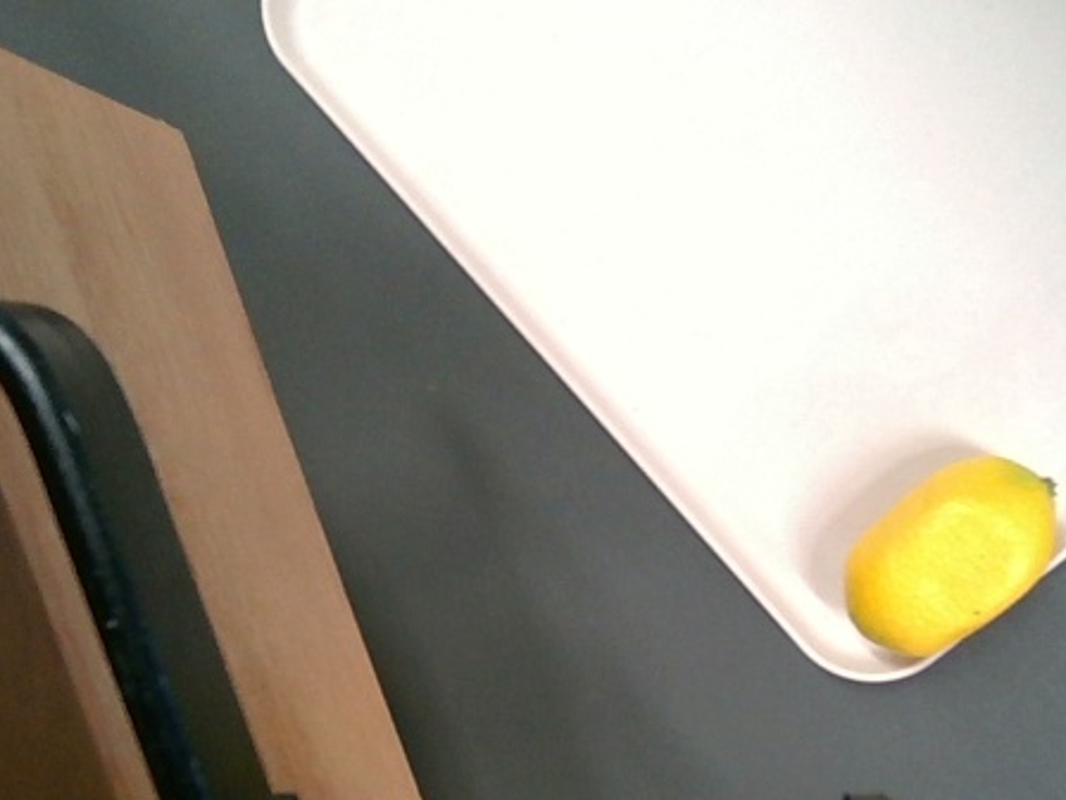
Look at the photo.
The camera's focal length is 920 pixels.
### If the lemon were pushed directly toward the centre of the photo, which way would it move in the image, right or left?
Left

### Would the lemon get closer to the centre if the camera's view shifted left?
No

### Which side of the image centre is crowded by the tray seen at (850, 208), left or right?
Right

